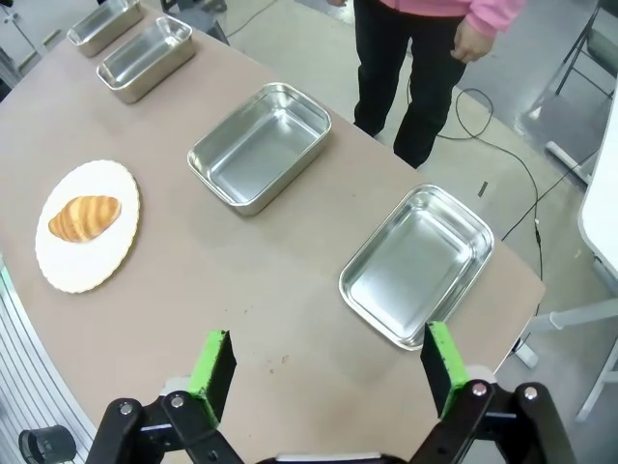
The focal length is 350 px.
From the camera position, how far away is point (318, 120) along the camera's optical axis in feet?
1.582

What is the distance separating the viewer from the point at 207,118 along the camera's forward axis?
1.749ft

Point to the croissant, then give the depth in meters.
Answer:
(83,217), 0.443 meters

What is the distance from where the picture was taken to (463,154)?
150.8 cm

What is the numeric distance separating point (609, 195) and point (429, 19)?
1.937ft

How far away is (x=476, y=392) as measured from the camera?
0.088 m

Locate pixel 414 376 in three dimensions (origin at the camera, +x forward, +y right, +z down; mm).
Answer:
(397, 131, 170)

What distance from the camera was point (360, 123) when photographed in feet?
4.684

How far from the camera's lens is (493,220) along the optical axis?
1.399 meters

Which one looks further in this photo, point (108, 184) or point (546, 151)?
point (546, 151)

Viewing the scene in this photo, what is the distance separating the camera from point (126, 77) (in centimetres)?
58.2

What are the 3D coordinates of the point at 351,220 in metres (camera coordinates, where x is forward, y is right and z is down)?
(0.464, 0.057, -0.025)

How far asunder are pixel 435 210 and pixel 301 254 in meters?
0.188

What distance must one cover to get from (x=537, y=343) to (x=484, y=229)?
3.756ft

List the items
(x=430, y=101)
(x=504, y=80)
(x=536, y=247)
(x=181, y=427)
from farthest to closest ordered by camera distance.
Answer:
(x=504, y=80) > (x=536, y=247) > (x=430, y=101) > (x=181, y=427)

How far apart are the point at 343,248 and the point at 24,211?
595 millimetres

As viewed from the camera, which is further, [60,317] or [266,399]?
[60,317]

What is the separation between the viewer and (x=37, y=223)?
0.494 meters
